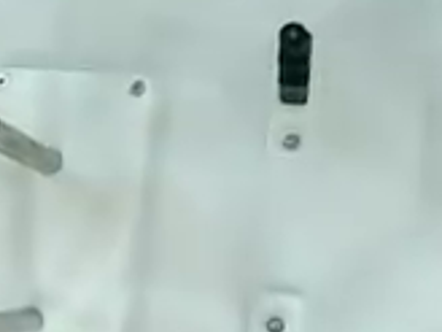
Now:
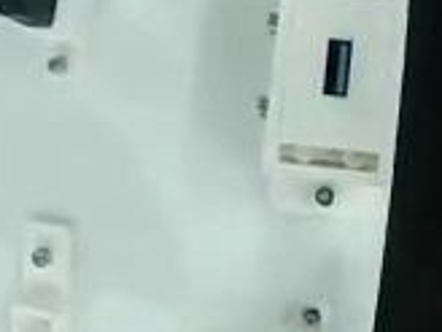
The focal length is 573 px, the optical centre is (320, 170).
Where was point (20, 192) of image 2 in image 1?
[247, 262]
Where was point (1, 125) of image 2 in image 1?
[224, 197]
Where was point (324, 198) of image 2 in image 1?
out of view
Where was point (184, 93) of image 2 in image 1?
[412, 169]
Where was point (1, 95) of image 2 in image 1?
[223, 169]
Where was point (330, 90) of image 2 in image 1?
out of view
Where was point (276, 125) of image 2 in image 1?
out of view
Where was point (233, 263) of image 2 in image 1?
out of view
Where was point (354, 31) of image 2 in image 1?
out of view
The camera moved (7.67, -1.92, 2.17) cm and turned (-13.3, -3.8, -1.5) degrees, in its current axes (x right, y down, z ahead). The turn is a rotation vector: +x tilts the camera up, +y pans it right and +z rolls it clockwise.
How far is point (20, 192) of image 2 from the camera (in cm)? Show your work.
Same point in image 1: (247, 262)
Lens distortion: too large to triangulate
Depth by eye ≈ 15.0 cm
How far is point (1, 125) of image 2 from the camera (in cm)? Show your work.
Same point in image 1: (224, 197)
Lens distortion: too large to triangulate
Depth by eye ≈ 15.0 cm
